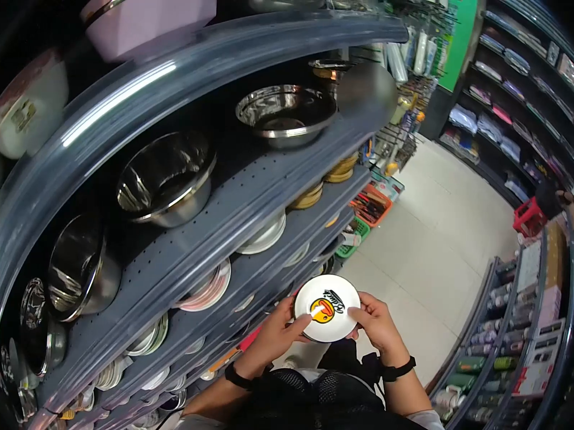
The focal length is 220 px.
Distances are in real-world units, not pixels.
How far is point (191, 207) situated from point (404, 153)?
4.801ft

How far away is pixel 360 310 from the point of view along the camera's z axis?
14.83 inches

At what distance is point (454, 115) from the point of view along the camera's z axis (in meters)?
1.995

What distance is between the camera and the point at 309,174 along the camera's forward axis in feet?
1.295

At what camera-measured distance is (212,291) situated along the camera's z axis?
1.435 ft

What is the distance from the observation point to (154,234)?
0.320 m

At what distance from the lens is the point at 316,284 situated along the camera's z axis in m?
0.407

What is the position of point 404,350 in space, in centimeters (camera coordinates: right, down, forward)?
(21.9, 25.0, 31.1)

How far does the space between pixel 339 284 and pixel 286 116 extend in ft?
1.178

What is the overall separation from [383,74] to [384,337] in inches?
24.80

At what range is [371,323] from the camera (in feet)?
1.083

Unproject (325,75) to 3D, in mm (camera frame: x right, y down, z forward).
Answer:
(83, -309, 410)

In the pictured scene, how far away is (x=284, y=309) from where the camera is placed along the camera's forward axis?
1.217 feet

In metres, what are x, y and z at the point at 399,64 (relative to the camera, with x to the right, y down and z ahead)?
(0.351, -0.480, 0.507)

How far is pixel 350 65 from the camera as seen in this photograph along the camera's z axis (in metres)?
0.449
